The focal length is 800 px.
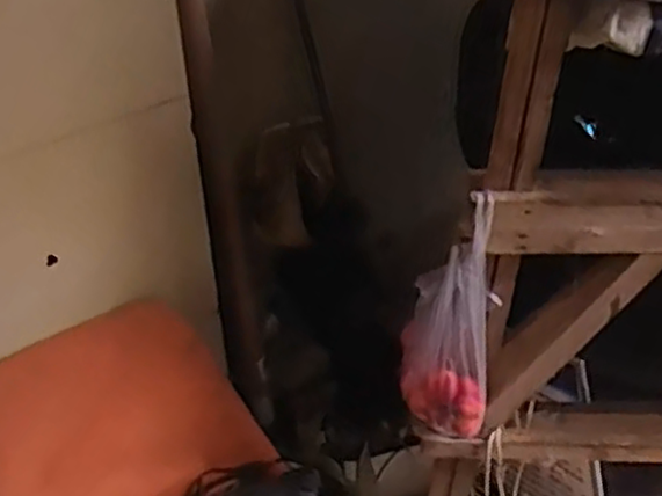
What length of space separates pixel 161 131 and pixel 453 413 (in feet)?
1.949

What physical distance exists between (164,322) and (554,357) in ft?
2.024

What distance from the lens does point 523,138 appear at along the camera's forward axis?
3.396 feet

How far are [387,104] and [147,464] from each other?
31.83 inches

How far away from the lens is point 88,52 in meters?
1.086

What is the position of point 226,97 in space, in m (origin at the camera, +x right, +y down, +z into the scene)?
(-0.179, -0.258, 1.370)

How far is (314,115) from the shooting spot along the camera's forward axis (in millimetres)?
1505

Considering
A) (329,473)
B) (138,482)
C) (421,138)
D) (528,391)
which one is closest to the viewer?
(528,391)

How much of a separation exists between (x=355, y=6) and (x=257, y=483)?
85.2 centimetres

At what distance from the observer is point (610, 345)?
1375 mm

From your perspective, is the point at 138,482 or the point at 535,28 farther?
the point at 138,482

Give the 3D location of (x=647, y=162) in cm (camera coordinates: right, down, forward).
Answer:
(41.6, -11.2, 107.0)

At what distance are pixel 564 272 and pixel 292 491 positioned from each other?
0.539 m

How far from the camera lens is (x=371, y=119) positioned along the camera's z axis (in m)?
1.586

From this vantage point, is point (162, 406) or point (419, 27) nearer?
point (162, 406)

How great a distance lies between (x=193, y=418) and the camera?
1339 mm

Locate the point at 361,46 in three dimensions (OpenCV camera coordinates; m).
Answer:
(0.056, -0.374, 1.492)

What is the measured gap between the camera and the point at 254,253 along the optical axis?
60.08 inches

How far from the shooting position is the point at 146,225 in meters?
1.269

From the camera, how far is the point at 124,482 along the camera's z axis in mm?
1283

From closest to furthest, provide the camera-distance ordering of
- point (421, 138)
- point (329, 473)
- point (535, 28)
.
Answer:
point (535, 28), point (329, 473), point (421, 138)

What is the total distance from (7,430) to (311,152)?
677 mm

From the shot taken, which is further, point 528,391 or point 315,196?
point 315,196
